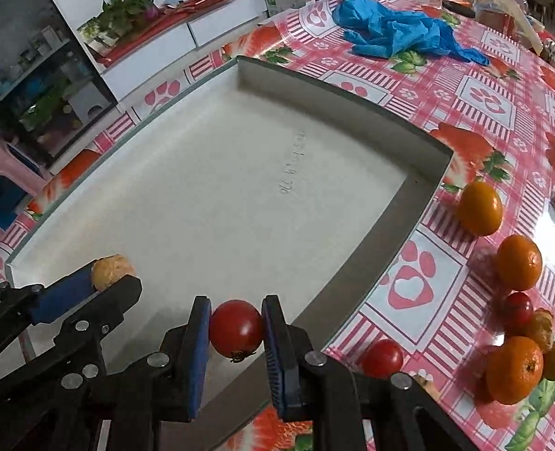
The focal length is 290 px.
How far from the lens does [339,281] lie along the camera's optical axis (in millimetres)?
161

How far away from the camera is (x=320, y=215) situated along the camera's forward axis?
0.183 meters

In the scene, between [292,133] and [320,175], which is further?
[292,133]

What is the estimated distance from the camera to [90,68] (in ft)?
3.222

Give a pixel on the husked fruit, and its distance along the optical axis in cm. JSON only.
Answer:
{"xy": [111, 272], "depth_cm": 13.5}

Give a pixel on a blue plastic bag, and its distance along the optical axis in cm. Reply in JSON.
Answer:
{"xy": [395, 32], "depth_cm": 26.2}

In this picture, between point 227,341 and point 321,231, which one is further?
point 321,231

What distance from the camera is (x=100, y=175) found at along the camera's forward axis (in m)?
0.198

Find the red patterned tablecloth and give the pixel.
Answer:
(488,97)

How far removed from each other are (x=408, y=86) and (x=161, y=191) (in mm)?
261

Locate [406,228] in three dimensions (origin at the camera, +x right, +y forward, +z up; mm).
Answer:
(84, 171, -1)

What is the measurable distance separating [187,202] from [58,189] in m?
0.127

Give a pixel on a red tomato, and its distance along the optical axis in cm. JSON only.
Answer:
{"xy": [235, 328], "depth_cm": 10.0}

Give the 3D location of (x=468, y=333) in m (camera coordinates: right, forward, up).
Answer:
(0.119, 0.137, -0.062)

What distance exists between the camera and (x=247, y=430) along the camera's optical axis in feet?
0.416

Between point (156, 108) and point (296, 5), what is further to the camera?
point (296, 5)

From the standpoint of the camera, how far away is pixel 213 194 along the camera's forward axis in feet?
0.662

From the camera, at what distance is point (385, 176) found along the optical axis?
19.2 centimetres

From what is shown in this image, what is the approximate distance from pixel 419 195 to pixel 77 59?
145.4 centimetres

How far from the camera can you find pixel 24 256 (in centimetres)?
16.9

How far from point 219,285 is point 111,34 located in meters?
1.614
